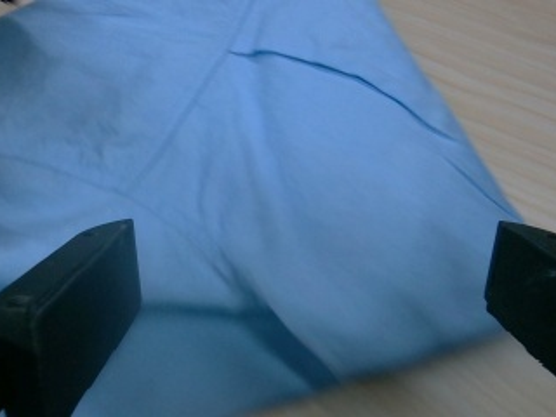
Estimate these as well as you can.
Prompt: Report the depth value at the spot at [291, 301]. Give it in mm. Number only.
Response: 135

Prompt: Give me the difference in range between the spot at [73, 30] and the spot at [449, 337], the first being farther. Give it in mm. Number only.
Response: 83

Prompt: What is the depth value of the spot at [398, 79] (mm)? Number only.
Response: 187

